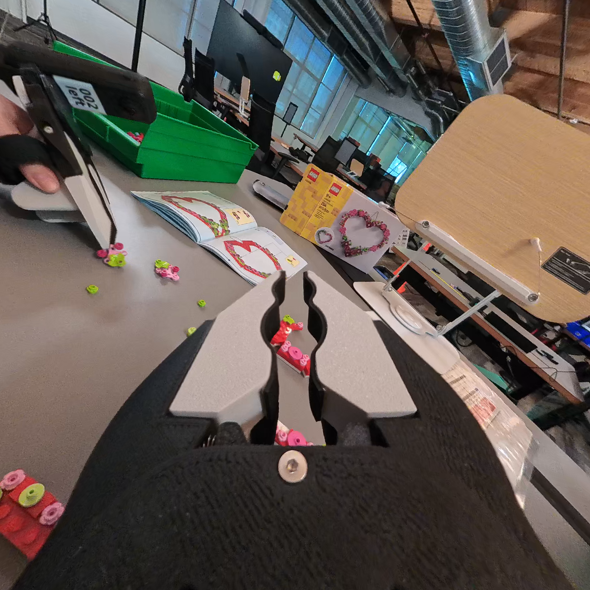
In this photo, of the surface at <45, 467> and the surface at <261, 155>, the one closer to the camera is the surface at <45, 467>.
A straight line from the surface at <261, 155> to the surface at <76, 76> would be 2405 millimeters long.
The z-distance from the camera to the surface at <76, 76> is 231 millimeters.
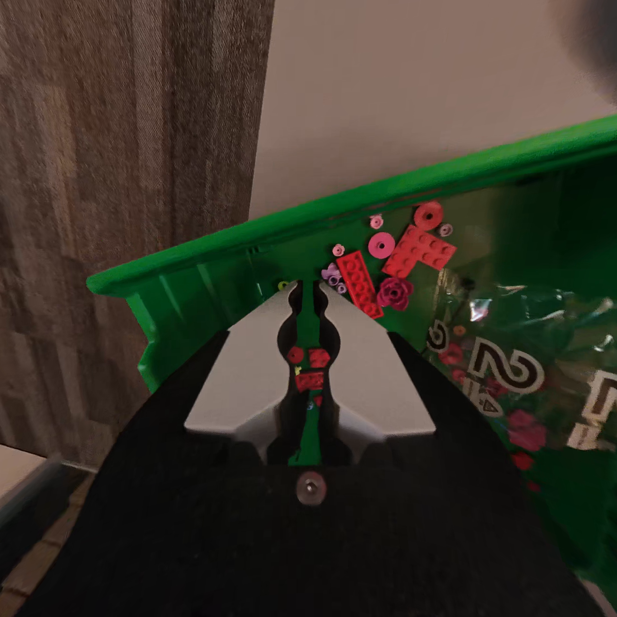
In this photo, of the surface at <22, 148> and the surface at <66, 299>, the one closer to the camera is the surface at <22, 148>.
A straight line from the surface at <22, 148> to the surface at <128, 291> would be 1446 millimeters long.
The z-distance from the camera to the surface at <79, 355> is 1323 millimeters.
